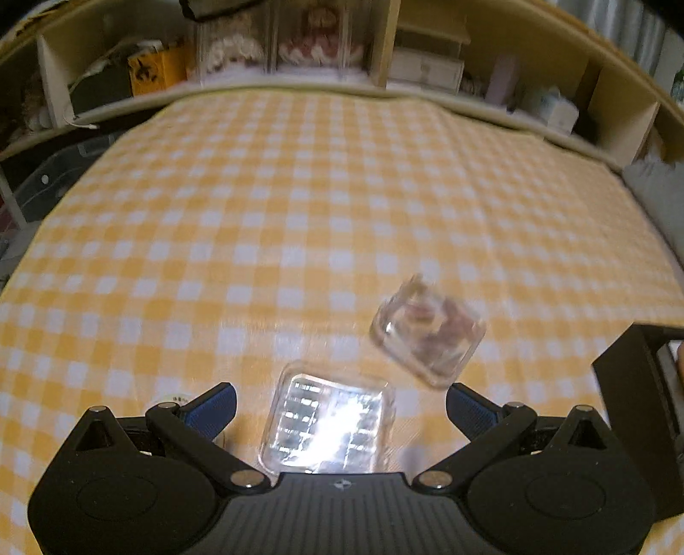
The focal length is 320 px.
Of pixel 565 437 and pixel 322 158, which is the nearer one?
pixel 565 437

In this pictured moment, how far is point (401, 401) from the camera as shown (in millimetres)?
202

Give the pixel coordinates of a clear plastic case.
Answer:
[326,425]

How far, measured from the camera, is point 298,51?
0.444 meters

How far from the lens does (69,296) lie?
0.637 feet

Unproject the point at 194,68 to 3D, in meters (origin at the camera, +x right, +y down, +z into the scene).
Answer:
(-0.285, -0.475, 0.437)

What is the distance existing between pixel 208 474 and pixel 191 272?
0.655 ft

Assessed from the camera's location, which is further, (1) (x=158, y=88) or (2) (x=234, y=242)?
(1) (x=158, y=88)

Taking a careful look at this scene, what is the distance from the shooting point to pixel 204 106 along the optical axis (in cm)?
39.6

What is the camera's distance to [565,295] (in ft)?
0.915

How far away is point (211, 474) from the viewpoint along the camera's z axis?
0.062 metres

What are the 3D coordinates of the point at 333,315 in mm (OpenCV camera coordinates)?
(-6, 3, 231)

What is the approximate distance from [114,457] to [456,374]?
0.212 meters

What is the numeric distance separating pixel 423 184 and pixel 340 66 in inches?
13.76

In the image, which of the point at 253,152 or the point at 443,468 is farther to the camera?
the point at 253,152

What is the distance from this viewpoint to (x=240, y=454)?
0.168 meters

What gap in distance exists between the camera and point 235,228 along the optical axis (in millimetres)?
260

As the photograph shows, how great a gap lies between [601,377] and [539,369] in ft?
0.261
